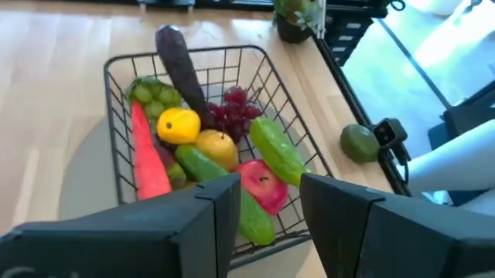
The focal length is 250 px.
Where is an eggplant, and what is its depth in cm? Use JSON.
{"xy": [172, 50], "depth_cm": 30.8}
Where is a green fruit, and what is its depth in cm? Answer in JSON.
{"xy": [277, 150], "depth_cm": 31.5}
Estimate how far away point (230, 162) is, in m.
0.340
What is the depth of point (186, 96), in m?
0.343
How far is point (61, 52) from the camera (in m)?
0.473
